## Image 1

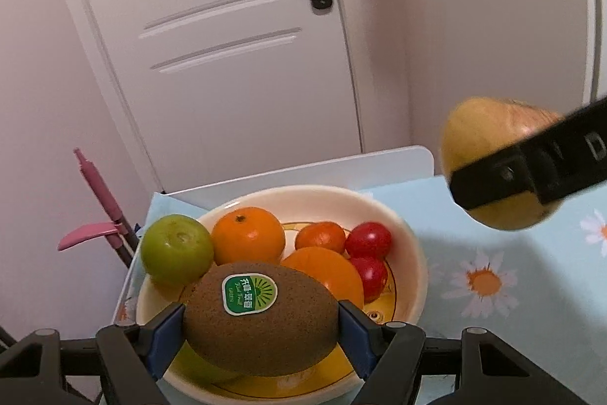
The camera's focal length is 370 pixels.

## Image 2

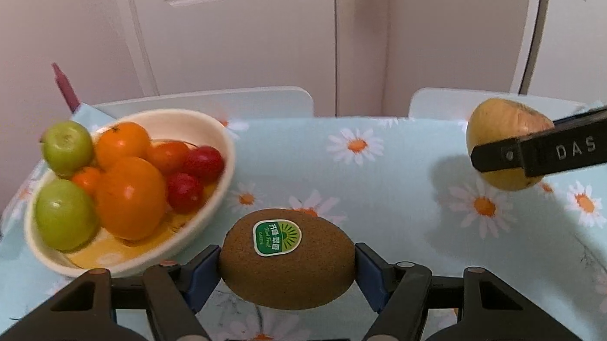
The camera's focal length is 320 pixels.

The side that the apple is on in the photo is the left.
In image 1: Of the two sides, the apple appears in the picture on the left.
